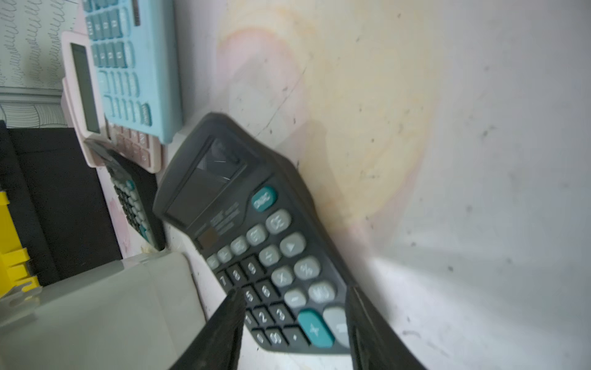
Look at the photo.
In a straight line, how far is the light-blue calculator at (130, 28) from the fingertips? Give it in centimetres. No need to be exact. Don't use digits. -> Twenty-two centimetres
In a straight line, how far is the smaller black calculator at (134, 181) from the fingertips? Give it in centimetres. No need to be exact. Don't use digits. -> Twenty-five centimetres
